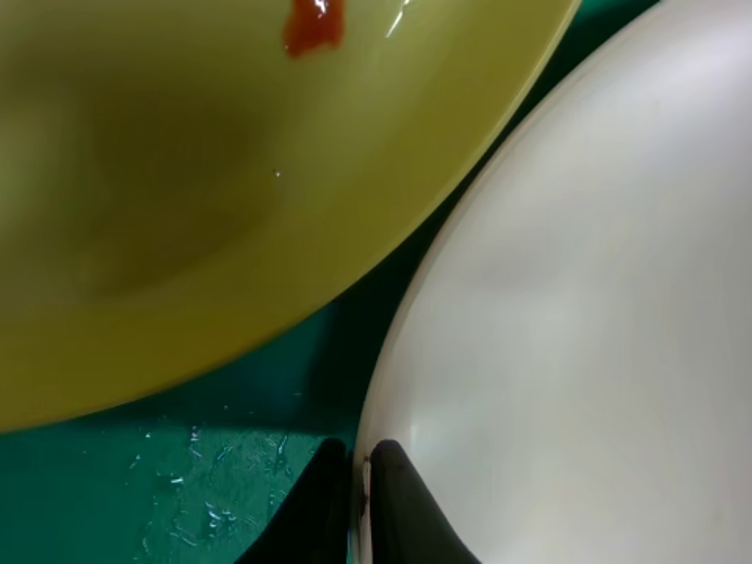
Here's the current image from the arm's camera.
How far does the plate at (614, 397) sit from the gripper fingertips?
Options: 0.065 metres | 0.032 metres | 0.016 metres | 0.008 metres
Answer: 0.065 metres
